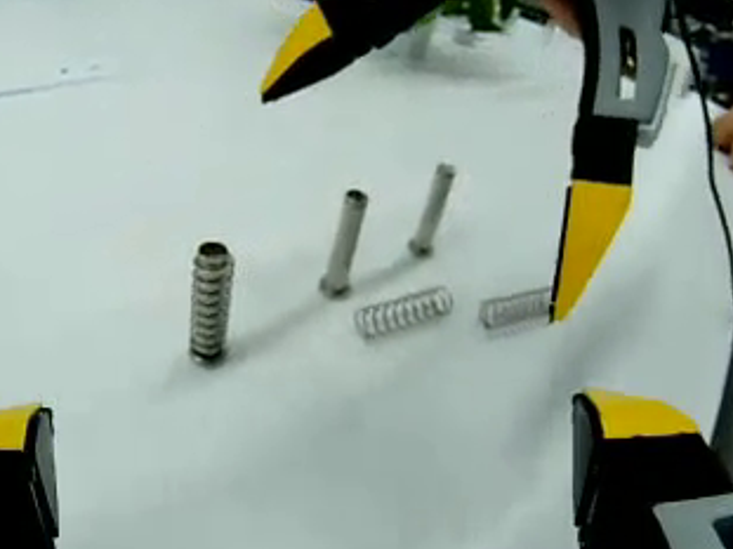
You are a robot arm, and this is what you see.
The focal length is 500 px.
How far back from the lens is point (x=545, y=173) (millimetres)?
Answer: 465 mm
Going by depth from the camera, is point (x=255, y=161) the nearer one relative to point (x=583, y=241)? (Y/N)
Answer: N
the depth at point (x=187, y=319) (millimetres)?
Answer: 227 mm
Checking: how far is point (x=489, y=27) from my camera right now (millimetres)?
Answer: 665 mm
Guess how far point (x=477, y=199) is from the lens. Use millimetres.
Answer: 391 mm
So how far is point (x=545, y=173) from point (x=489, y=27) (millimetres)?
Answer: 332 mm
Estimate how far from the lens point (x=194, y=538) is. Use millimetres.
Answer: 149 mm
